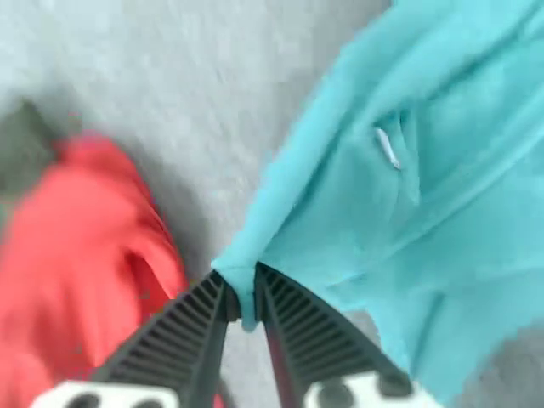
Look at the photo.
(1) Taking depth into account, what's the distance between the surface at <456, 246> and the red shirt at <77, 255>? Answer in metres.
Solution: Estimated: 0.197 metres.
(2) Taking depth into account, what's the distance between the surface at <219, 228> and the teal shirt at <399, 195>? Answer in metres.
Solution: Estimated: 0.108 metres.
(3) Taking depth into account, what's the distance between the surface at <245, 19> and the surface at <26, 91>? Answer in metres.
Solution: Estimated: 0.158 metres.
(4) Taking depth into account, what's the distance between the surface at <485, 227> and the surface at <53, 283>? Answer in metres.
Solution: Estimated: 0.226 metres.
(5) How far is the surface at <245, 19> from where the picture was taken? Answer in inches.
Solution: Approximately 9.2 inches.
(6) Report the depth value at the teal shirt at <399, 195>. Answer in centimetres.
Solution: I'd say 19.2 centimetres.
